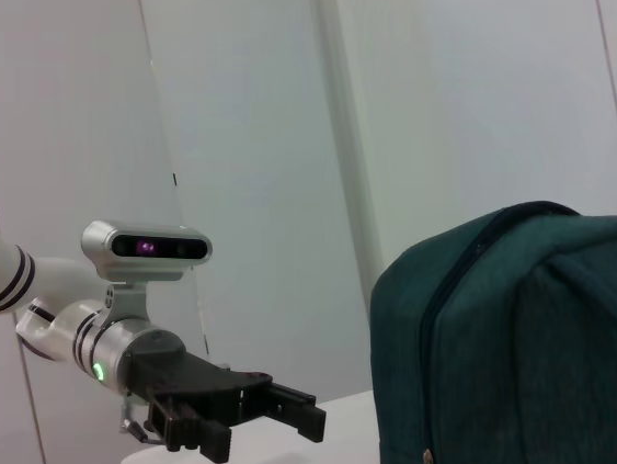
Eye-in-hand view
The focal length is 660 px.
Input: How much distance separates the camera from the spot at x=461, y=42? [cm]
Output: 93.4 centimeters.
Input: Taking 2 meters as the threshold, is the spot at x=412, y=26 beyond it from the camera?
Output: No.
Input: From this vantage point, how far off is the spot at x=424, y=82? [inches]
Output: 41.6 inches.
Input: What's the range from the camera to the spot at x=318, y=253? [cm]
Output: 145.4 centimeters.
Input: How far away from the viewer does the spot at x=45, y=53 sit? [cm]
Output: 142.8 centimeters.
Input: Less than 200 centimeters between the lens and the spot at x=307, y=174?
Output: Yes.
